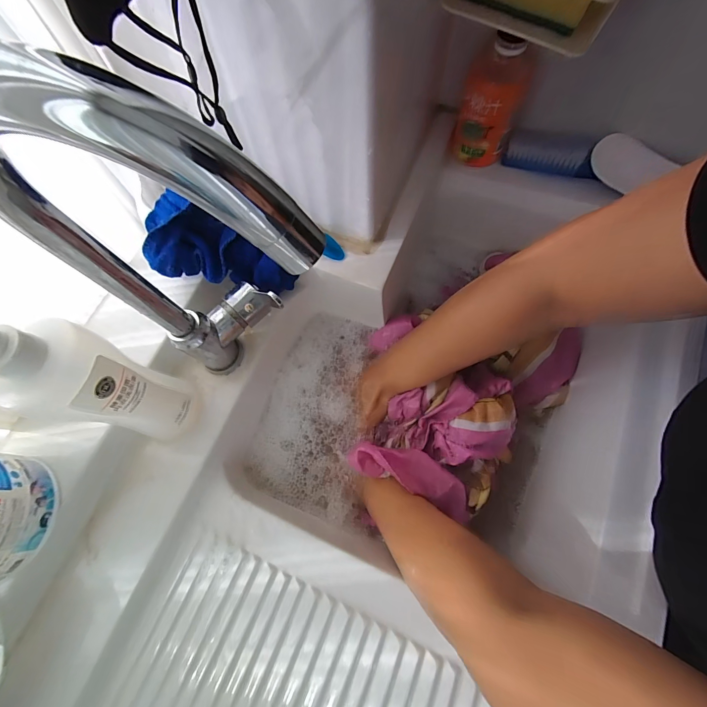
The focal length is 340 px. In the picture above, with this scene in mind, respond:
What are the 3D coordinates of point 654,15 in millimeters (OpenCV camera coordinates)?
(257, -288, 297)

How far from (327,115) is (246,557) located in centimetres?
40.1

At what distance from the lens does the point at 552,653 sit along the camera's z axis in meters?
0.184

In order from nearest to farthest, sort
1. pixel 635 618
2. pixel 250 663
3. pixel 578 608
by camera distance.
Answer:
pixel 578 608, pixel 635 618, pixel 250 663

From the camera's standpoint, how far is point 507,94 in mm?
355

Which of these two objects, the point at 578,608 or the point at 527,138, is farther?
the point at 527,138

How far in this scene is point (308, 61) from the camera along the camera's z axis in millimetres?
236

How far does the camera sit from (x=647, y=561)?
290mm

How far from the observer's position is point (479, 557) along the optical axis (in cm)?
26.0

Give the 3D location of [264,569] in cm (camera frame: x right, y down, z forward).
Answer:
(-8.6, 21.0, 32.5)

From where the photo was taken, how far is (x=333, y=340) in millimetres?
439

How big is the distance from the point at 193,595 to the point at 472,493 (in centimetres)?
30.8

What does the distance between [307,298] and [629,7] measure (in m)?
0.390

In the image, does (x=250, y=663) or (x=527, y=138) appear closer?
(x=250, y=663)

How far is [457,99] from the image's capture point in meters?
0.427

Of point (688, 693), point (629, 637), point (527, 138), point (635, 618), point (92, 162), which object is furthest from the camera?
point (527, 138)

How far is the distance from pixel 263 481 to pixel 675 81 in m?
0.593

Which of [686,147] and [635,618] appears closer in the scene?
[635,618]

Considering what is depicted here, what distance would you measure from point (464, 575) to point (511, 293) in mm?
227

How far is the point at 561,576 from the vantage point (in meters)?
0.319

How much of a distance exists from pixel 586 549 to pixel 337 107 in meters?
0.439

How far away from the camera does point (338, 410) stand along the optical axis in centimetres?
39.2

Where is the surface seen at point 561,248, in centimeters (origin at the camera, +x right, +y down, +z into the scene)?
(16.1, -8.0, 26.5)
